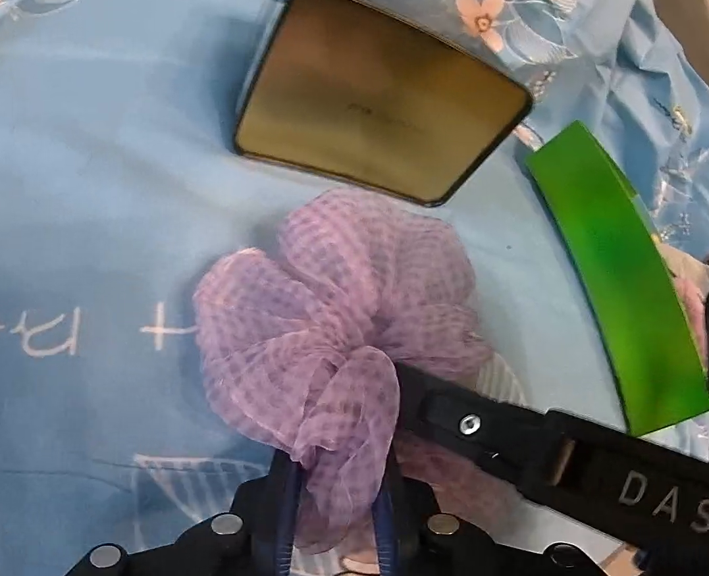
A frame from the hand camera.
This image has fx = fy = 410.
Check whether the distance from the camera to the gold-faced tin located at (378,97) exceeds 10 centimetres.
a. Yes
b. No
a
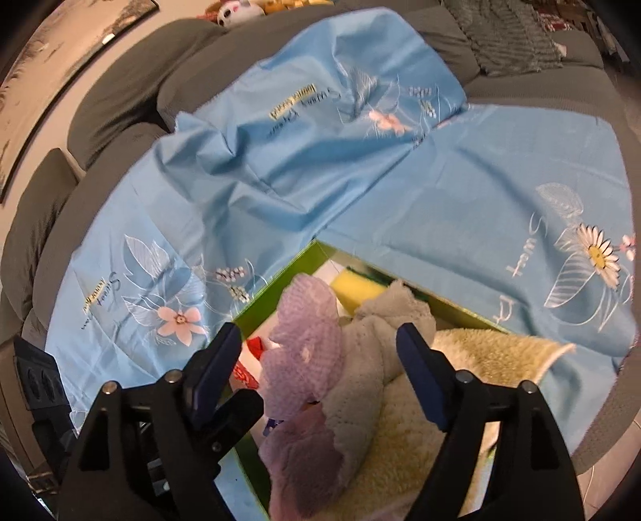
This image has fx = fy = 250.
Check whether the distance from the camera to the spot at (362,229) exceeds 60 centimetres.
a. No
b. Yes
a
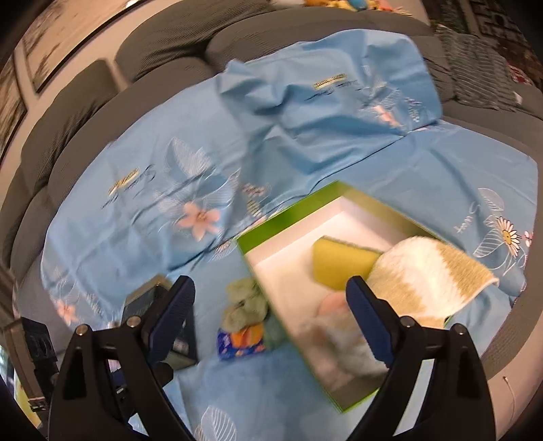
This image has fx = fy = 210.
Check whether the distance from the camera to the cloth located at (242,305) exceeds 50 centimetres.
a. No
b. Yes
a
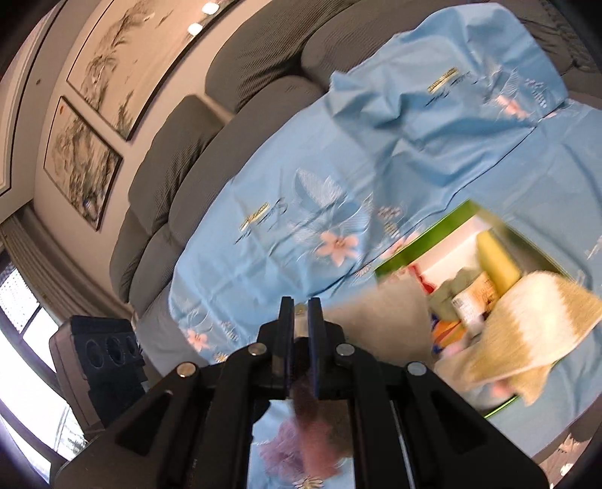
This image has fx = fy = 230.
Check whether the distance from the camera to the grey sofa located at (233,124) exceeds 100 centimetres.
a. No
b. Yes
a
